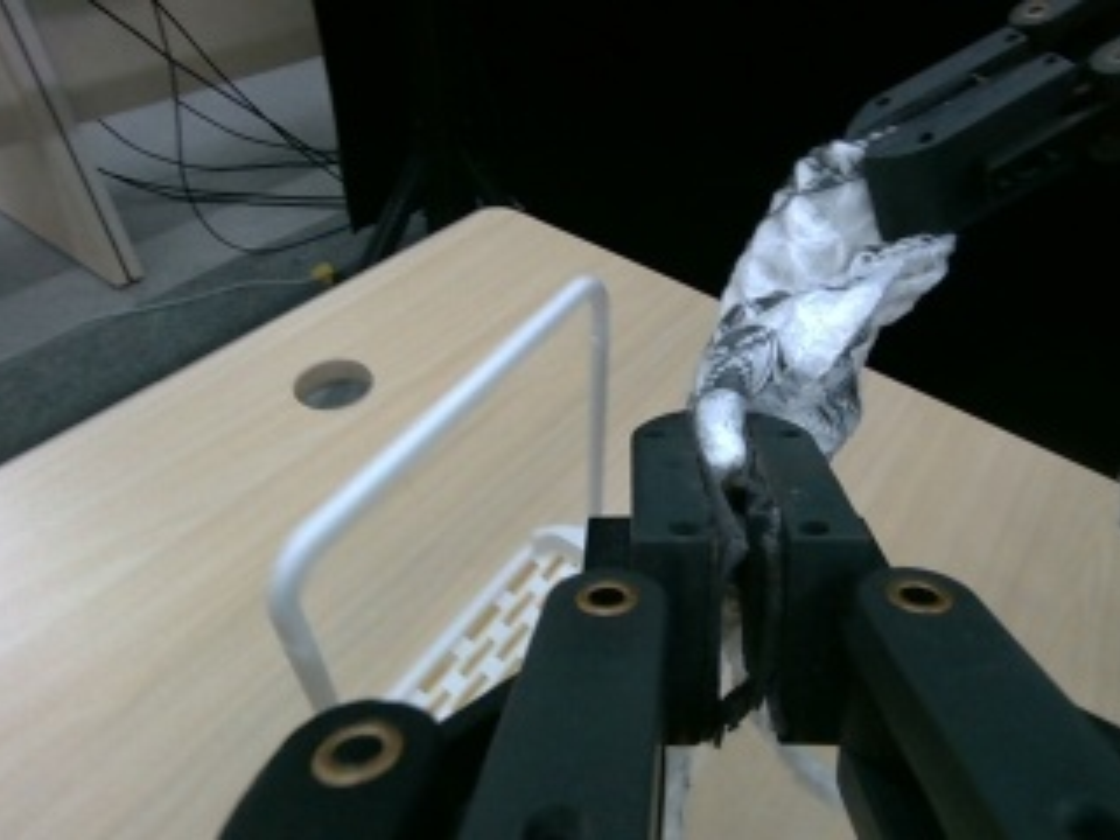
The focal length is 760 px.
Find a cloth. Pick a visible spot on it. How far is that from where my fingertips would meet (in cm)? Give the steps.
Where the fingertips would meet: pixel (719, 470), depth ≈ 11.4 cm
Cloth: pixel (820, 285), depth ≈ 15.3 cm
Forward = object depth − fingertip depth = 15.3 − 11.4 = 3.9 cm
Right of the fingertips ≈ 2.4 cm
Down from the fingertips ≈ -3.5 cm
Total distance = √(forward² + right² + down²) = √(3.9² + 2.4² + (-3.5)²) = 5.8 cm
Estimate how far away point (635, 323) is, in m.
0.564
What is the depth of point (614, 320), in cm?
56.4
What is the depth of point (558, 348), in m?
0.538
